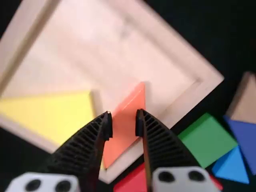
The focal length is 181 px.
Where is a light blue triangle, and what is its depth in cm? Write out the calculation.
Pixel: (232, 166)
Edge pixels: (213, 173), (244, 164)
Size in the image = √((244 − 213)² + (173 − 164)²) = 32 px
Real size ≈ 2.6 cm
Distance = focal length × real size ÷ size in the image = 181 × 2.6 ÷ 32 = 14.7 cm
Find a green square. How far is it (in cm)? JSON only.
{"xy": [206, 138], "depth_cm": 13.8}
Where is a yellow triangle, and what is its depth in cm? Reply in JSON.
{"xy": [52, 114], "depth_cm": 12.5}
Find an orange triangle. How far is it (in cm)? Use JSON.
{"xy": [127, 108], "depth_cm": 12.0}
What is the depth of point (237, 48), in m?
0.118
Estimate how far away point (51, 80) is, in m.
0.122
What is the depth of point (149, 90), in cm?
12.7
